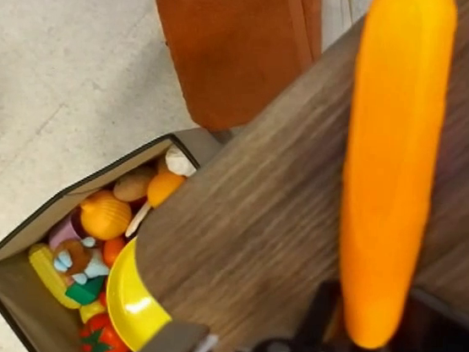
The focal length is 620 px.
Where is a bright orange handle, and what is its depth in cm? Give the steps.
Pixel: (400, 140)
Edge pixels: (348, 139), (437, 151)
Span in the image = sqrt((437 - 348)^2 + (151 - 139)^2) = 90 px
Physical span: about 2.0 cm
Depth = focal length * physical span / span in the image = 620 * 2.0 / 90 = 13.8 cm
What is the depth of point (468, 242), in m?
0.16
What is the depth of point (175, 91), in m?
0.87
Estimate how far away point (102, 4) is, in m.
0.86
